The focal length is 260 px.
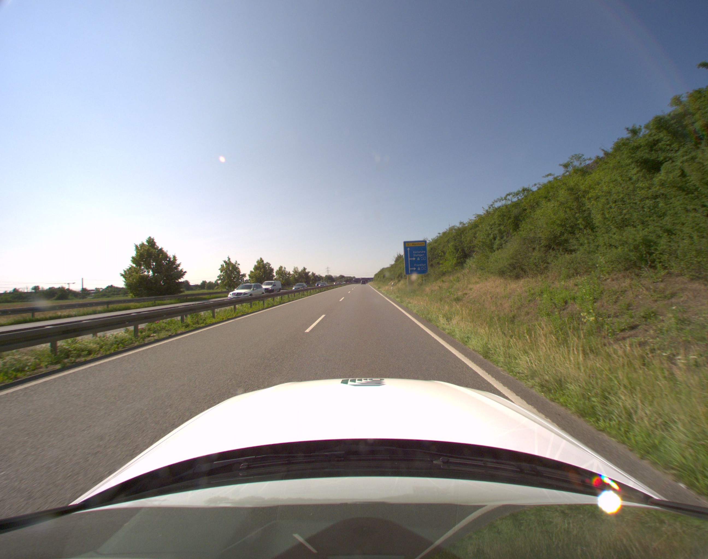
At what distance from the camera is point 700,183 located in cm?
580

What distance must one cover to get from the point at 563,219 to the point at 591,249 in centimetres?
148

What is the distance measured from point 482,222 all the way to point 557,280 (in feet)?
44.6

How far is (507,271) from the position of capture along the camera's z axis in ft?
41.0

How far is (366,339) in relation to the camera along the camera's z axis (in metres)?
6.71

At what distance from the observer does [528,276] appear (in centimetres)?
1146

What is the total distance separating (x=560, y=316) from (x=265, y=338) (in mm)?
7934

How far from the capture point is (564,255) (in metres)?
9.28

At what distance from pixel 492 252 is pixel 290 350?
14024 millimetres

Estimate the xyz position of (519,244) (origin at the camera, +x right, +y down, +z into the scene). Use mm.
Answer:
(7255, -1463, 11935)

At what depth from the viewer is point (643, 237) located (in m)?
6.59

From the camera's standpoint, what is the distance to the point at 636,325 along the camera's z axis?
219 inches

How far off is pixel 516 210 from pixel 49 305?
26163 mm

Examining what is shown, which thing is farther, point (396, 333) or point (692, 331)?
point (396, 333)

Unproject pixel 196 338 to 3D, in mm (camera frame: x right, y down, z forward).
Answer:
(-4482, 1639, 7323)

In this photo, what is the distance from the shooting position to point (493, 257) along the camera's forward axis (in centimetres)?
1364

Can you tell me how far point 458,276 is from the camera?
19.5m

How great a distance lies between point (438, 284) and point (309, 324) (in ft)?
51.7

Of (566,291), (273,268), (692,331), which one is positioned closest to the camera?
(692,331)

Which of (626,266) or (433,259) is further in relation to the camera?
(433,259)

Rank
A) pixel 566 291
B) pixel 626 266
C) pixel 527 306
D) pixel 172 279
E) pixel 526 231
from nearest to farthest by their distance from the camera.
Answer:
pixel 626 266
pixel 566 291
pixel 527 306
pixel 526 231
pixel 172 279

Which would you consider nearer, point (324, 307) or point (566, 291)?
point (566, 291)

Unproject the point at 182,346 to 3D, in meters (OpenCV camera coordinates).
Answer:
(-4.21, 1.60, 6.32)
